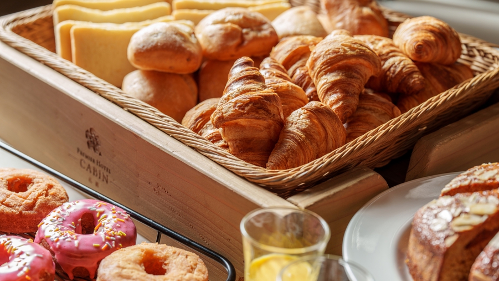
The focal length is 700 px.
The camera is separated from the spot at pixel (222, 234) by 594 millimetres.
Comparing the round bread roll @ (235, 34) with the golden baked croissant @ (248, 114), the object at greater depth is the round bread roll.
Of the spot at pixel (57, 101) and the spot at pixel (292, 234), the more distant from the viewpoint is the spot at pixel (57, 101).
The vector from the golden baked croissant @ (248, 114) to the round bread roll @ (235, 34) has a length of 201 millimetres.
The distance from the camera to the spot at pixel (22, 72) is 750 millimetres.
